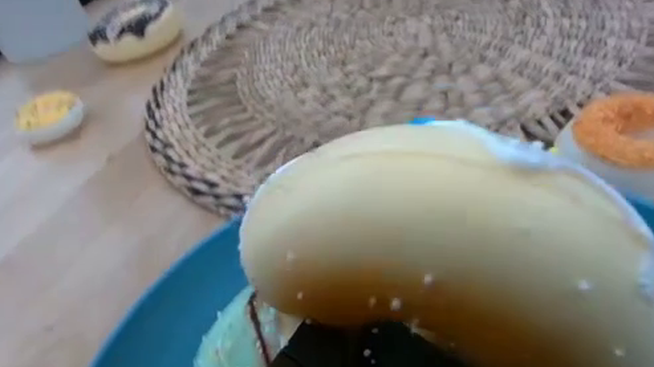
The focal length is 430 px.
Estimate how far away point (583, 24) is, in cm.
23.8
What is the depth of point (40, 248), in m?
0.214
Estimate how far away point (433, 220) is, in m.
0.078
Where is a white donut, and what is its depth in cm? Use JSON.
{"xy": [139, 27], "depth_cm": 35.3}
